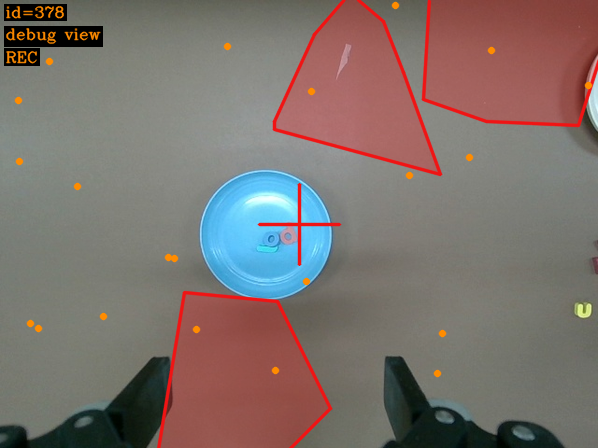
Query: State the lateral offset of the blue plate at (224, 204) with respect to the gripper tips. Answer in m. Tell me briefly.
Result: Looks like 0.108 meters left.
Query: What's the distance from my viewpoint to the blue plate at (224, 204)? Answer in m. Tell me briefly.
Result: 0.554 meters from the camera.
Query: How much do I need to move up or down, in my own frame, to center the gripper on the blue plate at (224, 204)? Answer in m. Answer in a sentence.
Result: The blue plate at (224, 204) is 0.063 meters up.
